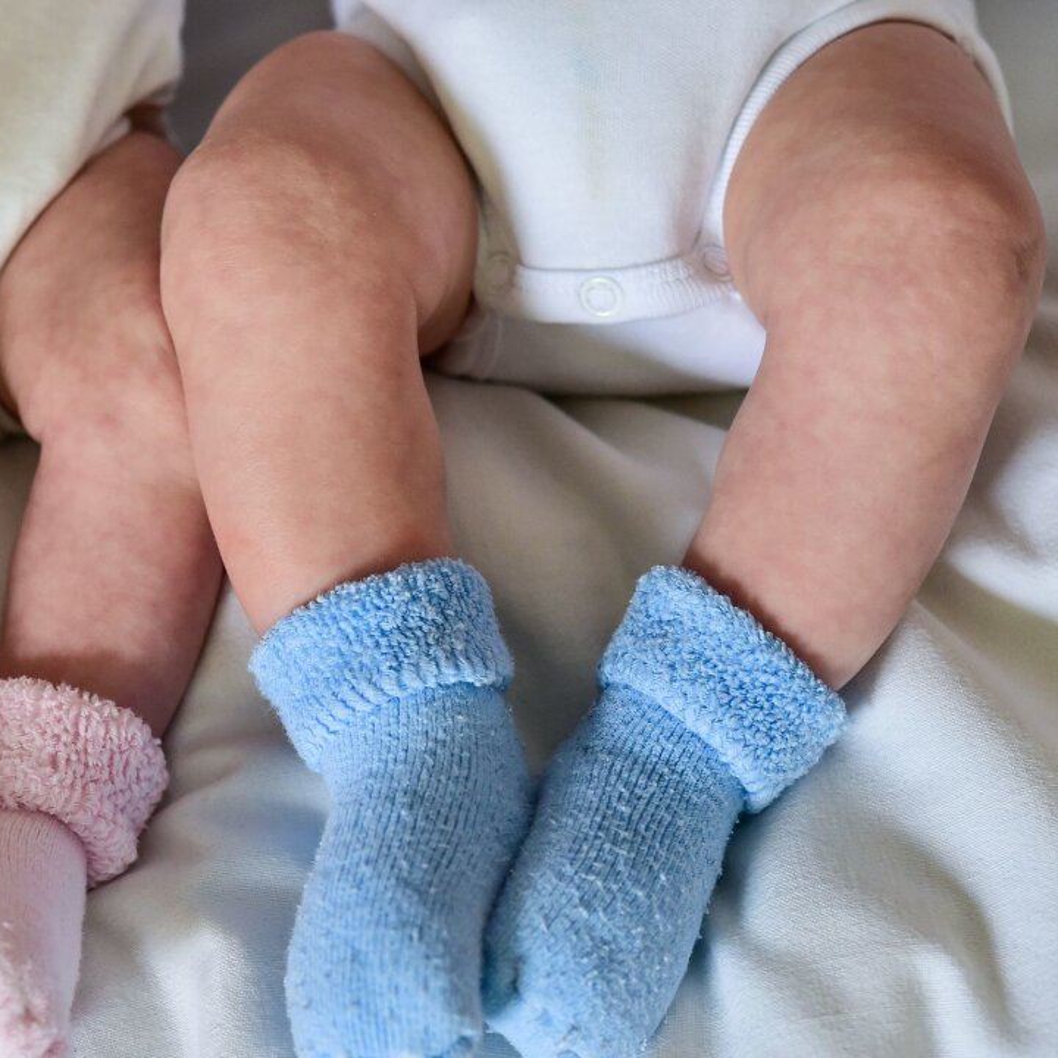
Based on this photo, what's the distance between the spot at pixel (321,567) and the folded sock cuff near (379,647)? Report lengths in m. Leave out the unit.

0.023

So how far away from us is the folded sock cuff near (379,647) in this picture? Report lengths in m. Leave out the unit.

0.418

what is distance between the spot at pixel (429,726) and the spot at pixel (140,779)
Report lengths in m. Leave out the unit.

0.071

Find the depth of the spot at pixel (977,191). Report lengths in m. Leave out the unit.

0.427

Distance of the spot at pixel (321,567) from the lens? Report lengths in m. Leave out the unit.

0.431

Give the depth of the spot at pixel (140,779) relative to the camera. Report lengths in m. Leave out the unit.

0.455

